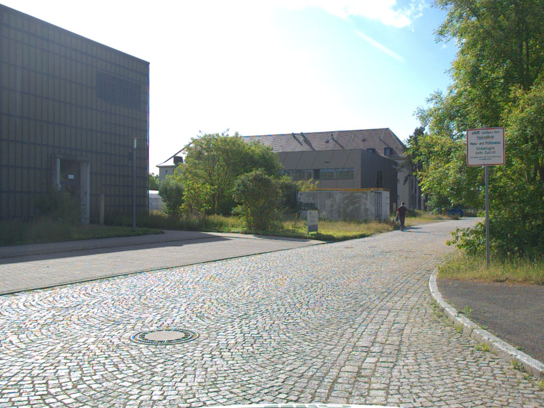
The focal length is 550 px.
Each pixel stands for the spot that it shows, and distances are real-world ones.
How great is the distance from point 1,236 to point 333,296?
44.5 ft

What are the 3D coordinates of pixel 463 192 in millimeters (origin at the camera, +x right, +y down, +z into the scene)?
(4777, -274, 13613)

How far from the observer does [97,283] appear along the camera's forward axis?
10.4 metres

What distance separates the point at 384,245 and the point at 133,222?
1459 cm

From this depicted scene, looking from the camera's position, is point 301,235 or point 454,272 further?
point 301,235

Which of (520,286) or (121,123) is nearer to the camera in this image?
(520,286)

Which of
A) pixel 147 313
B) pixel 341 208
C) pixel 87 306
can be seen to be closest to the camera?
pixel 147 313

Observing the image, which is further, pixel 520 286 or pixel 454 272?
pixel 454 272

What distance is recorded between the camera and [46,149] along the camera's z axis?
2870 cm

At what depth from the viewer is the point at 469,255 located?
13.0 meters

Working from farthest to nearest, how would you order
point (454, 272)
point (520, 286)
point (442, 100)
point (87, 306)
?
point (442, 100)
point (454, 272)
point (520, 286)
point (87, 306)

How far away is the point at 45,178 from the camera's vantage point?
28621 millimetres

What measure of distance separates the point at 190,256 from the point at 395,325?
9936 millimetres

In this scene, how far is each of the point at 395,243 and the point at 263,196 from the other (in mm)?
7523

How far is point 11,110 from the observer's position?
26.8m

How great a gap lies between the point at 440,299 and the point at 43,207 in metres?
21.1

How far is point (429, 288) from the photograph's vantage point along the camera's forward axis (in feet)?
33.2

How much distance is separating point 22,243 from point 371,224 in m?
21.2

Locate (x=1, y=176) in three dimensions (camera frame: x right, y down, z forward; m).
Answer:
(-12.84, -1.23, 26.22)

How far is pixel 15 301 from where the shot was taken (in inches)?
333

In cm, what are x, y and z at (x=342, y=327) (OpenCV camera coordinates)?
(89, 148, 692)

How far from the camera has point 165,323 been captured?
22.6ft

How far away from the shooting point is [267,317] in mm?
7458
